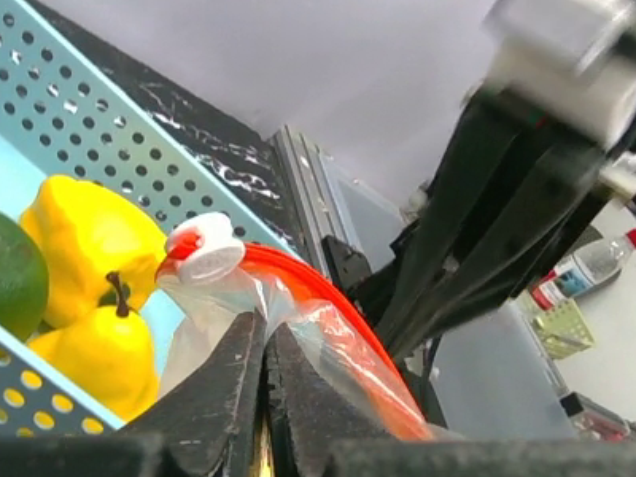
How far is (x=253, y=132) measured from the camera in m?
0.732

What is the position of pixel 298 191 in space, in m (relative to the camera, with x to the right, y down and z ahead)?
(-0.023, -0.053, 0.709)

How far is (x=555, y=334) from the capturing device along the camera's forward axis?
1.204 m

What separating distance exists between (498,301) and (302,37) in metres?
0.488

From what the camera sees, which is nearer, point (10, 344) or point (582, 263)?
point (10, 344)

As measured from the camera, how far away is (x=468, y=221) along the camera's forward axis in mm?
287

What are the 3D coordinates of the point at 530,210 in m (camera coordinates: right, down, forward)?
(0.086, -0.011, 0.262)

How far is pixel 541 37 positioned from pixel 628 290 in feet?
8.313

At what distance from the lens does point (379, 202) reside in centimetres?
89.2

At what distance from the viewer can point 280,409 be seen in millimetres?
89

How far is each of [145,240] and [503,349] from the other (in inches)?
27.13

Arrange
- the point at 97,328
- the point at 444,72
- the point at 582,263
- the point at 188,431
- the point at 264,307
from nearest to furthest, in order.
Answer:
1. the point at 188,431
2. the point at 264,307
3. the point at 97,328
4. the point at 444,72
5. the point at 582,263

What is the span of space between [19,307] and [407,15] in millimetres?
589

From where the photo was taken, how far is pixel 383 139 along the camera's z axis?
2.795ft

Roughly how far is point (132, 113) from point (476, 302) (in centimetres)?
23.7

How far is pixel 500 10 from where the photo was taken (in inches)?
8.92

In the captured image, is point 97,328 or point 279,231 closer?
point 97,328

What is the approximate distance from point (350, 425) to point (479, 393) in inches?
27.24

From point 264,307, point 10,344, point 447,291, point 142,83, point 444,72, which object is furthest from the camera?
point 444,72

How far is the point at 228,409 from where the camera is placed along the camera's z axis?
0.088 meters

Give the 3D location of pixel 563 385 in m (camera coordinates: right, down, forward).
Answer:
(0.388, 0.234, 1.010)

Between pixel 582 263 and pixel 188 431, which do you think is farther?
pixel 582 263

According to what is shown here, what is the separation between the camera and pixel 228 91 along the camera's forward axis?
2.408 ft
